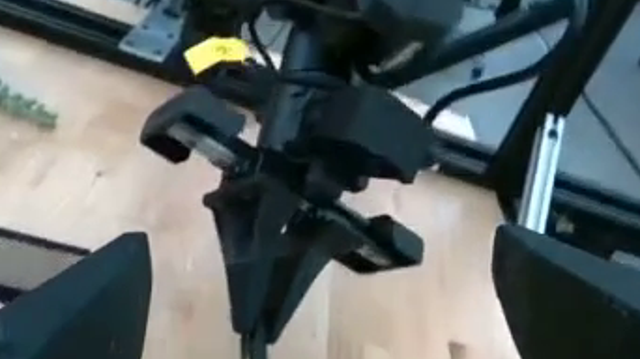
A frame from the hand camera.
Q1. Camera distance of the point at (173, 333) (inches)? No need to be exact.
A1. approx. 15 in

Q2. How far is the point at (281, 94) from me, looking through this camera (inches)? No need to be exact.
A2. approx. 13 in

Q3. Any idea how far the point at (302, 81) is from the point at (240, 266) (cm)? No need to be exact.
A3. approx. 11 cm

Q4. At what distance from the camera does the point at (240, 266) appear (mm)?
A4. approx. 306 mm

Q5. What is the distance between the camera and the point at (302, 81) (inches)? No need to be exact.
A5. approx. 13 in

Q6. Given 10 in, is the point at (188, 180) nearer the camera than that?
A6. no

